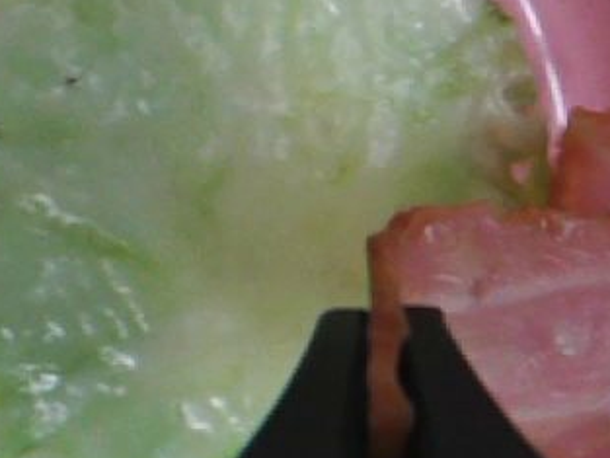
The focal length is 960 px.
pixel x=340, y=303 distance from lens (centimetres): 16.7
pixel x=416, y=84 distance from lens (centimetres): 16.6
pixel x=336, y=254 distance from lens (centimetres): 16.5
